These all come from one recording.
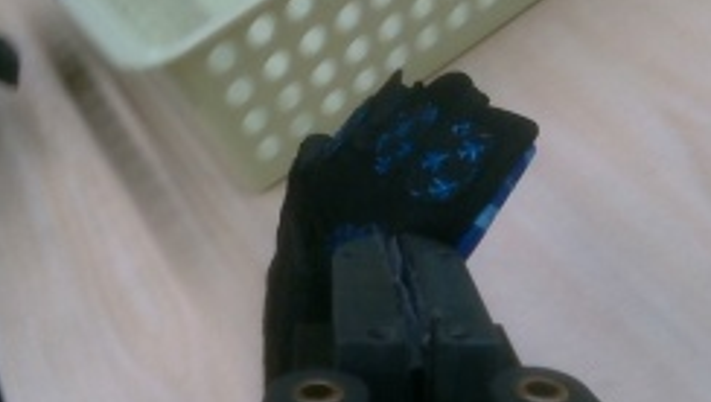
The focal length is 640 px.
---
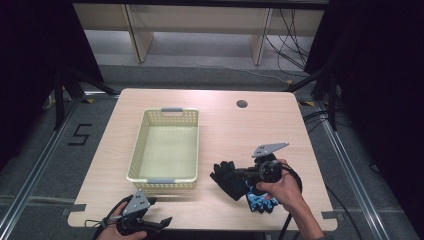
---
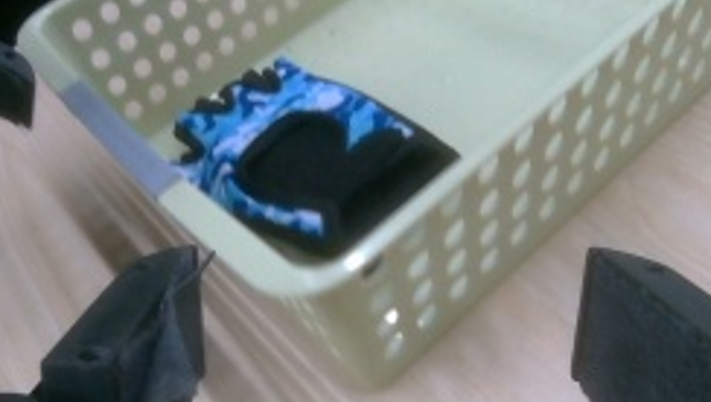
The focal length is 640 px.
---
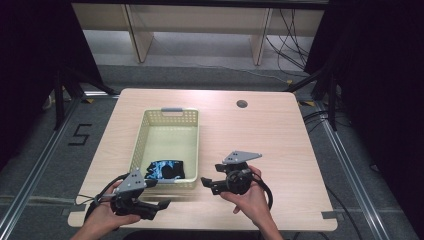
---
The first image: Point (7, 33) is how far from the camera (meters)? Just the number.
0.363
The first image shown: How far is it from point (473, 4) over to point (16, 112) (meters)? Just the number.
0.233
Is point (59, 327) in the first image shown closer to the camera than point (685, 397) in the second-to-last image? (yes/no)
No
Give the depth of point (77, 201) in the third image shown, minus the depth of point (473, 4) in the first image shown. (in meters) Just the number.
0.064
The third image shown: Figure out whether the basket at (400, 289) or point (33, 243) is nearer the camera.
basket at (400, 289)
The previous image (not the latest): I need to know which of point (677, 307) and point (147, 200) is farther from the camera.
point (147, 200)
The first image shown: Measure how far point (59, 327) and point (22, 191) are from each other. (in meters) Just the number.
0.082
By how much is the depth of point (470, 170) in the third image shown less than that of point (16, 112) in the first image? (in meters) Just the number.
0.155
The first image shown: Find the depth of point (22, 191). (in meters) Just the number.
0.290
